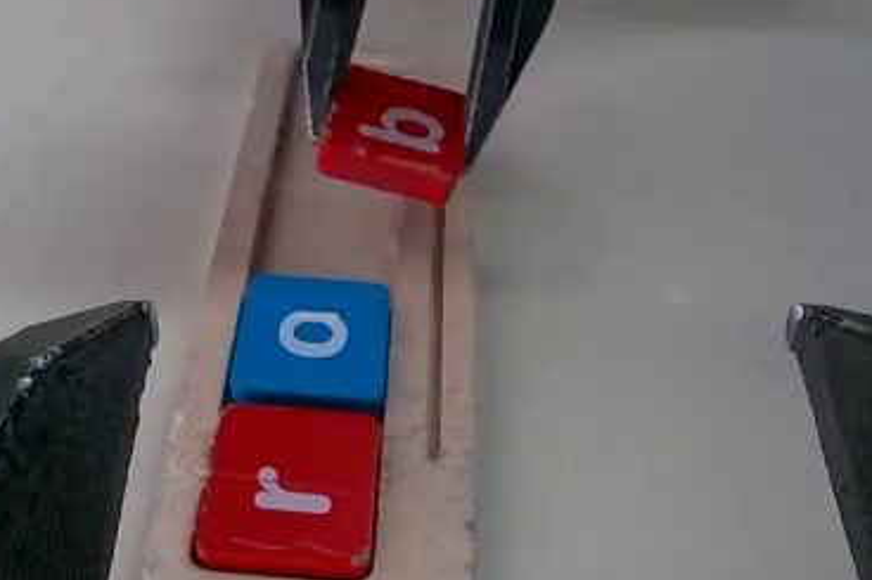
Operator: Would the wooden tray at pixel (297,218) mostly fit inside a crop of the image's right half?
Robot: no
Operator: In a horizontally flipped, selfie-style version of this photo, is the wooden tray at pixel (297,218) on the left or right?
Robot: right
